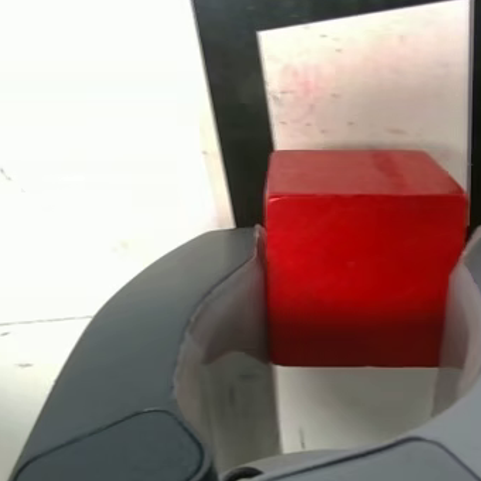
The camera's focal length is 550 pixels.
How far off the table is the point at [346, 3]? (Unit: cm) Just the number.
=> 0.0
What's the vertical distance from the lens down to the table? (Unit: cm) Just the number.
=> 17.9
